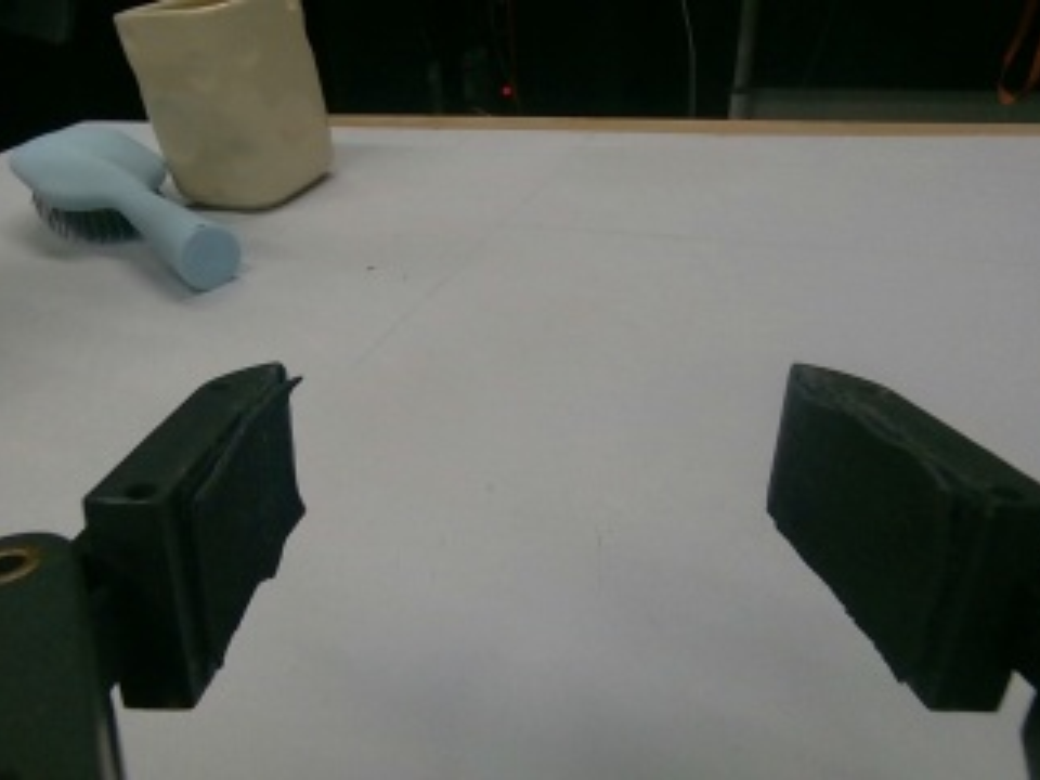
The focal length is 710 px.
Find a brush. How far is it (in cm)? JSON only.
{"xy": [112, 203], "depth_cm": 37.5}
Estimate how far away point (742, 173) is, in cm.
37.1
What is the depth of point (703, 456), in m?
0.203
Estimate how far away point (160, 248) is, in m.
0.336
